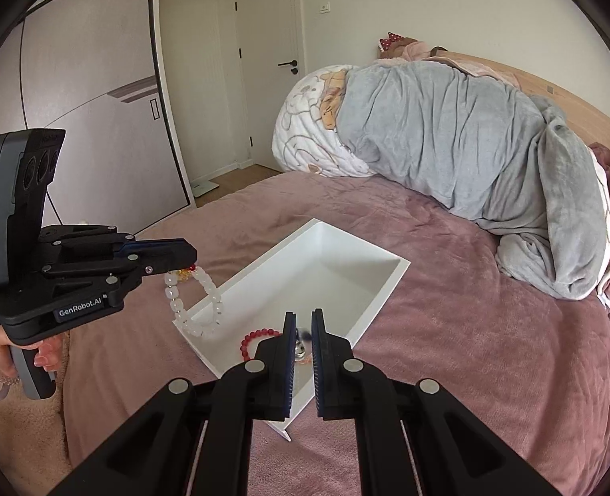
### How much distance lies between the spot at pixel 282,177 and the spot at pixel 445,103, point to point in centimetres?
53.2cm

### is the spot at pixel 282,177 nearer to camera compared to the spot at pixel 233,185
yes

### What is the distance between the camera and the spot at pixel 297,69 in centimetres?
142.1cm

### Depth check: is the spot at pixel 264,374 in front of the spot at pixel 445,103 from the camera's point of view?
yes

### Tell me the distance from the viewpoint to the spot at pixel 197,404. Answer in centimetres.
6.1cm

